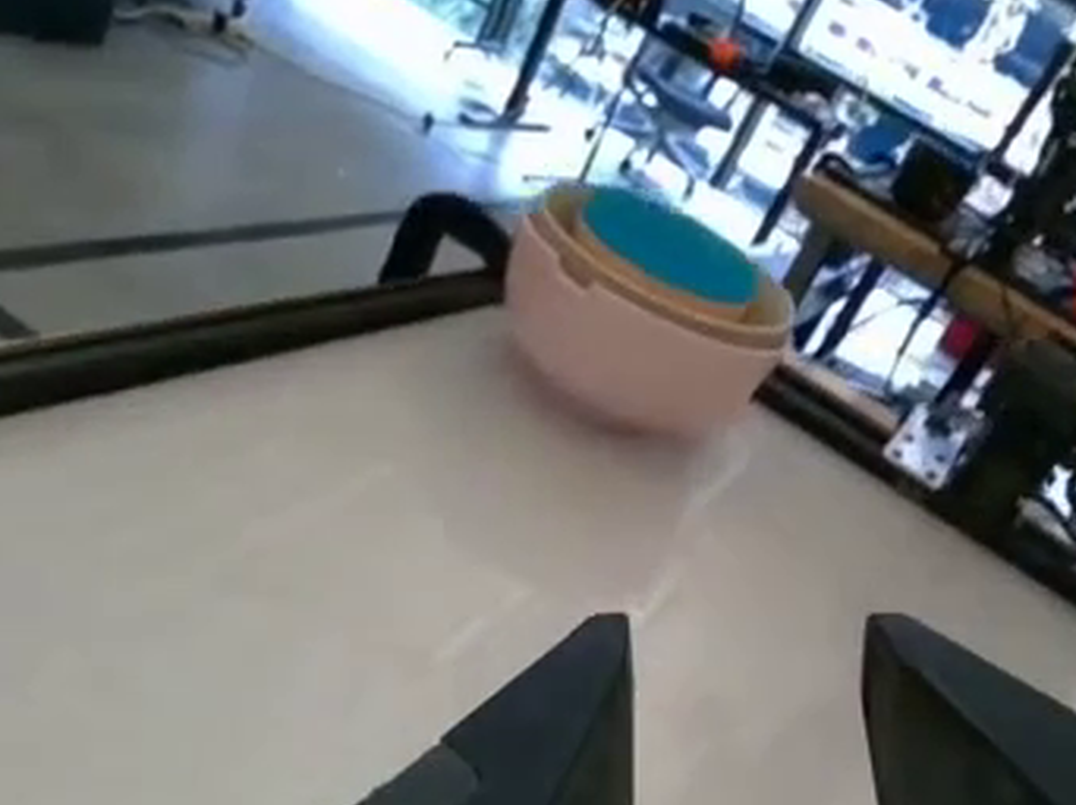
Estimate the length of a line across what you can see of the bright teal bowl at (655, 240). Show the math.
True size ≈ 11.8 cm
Edge pixels: (589, 202), (754, 300)
Size in the image = √((754 − 589)² + (300 − 202)²) = 192 px
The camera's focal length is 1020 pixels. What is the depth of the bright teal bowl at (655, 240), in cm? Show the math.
Depth = focal length × true size / size in the image = 1020 × 11.8 / 192 = 62.7 cm
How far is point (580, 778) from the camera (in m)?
0.07
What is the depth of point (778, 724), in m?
0.46
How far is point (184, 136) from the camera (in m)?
2.71
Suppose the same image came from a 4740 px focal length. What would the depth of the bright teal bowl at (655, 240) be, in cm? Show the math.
Depth = focal length × true size / size in the image = 4740 × 11.8 / 192 = 291.3 cm
